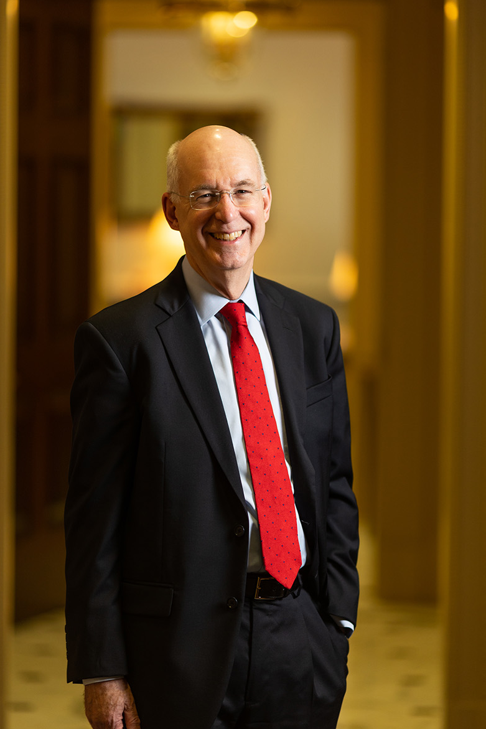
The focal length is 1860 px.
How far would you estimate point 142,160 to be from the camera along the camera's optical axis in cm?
1839

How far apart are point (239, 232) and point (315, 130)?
1540 centimetres

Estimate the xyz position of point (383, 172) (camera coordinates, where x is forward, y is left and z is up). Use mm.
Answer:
(9885, -749, 1021)

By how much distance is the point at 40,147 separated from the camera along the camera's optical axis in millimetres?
9072

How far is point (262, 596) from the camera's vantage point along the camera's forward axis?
3497mm

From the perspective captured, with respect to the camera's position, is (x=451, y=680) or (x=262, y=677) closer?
(x=262, y=677)

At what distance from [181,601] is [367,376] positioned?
27.4 ft

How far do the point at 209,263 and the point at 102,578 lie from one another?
1.99ft

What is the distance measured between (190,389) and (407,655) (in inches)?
217

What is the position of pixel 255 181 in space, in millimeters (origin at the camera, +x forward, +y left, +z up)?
(3380, -23, 333)

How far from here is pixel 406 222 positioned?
9885 mm

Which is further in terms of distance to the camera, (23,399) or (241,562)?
(23,399)

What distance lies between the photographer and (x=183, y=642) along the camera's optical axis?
11.0ft

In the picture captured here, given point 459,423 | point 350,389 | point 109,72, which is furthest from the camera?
point 109,72

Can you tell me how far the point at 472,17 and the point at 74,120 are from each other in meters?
3.88

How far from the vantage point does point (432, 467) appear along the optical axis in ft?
32.9

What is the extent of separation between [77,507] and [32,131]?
583cm

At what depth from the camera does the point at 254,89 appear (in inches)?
723

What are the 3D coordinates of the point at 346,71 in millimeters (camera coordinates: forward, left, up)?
(18394, -1030, 2904)

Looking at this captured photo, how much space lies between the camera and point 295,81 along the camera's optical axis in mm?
18350

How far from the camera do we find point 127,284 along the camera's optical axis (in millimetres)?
18206

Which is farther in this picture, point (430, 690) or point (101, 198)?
point (101, 198)

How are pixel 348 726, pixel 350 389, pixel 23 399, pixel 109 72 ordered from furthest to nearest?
pixel 109 72 > pixel 350 389 > pixel 23 399 > pixel 348 726
